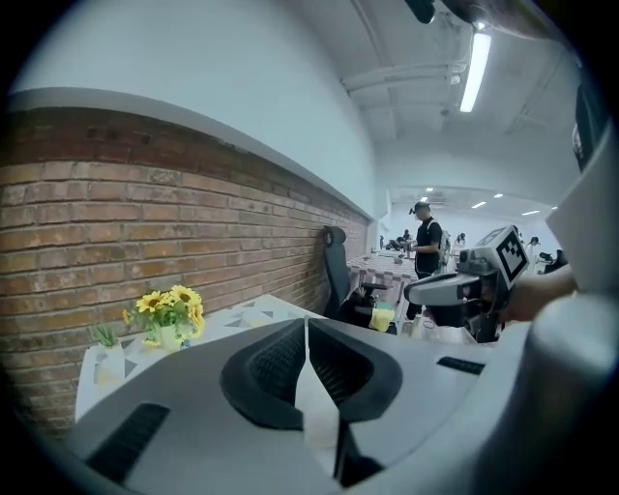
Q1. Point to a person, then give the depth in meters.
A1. (426, 250), 1.4 m

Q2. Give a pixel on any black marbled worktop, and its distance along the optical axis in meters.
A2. not in the image

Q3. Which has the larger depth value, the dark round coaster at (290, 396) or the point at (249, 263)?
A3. no dark round coaster visible

